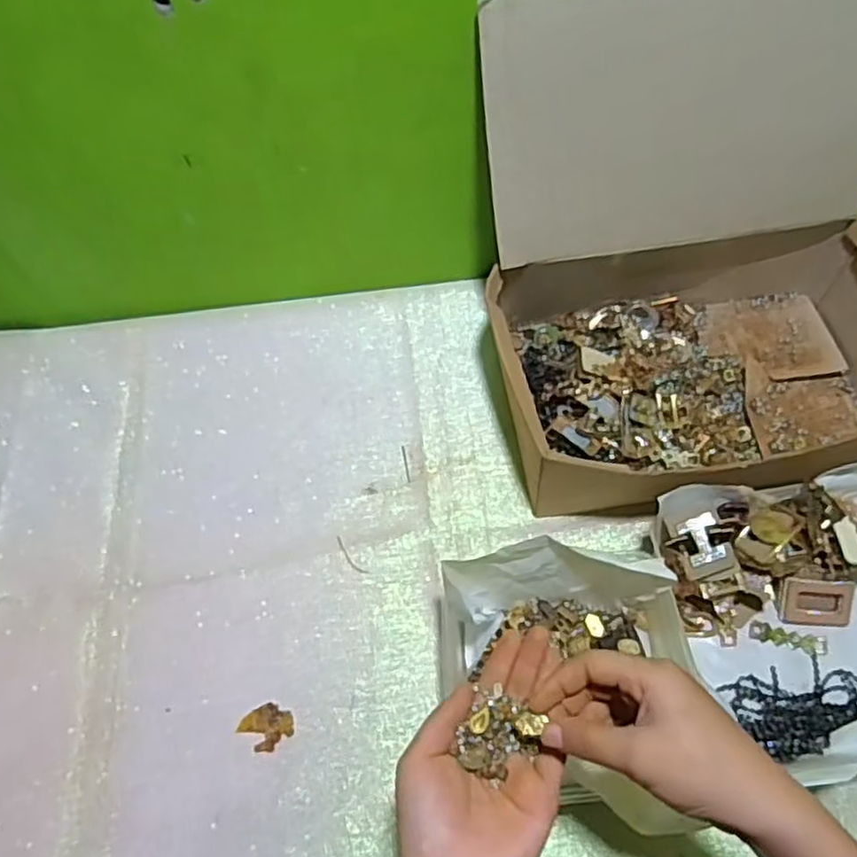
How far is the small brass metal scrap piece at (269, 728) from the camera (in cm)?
54.3
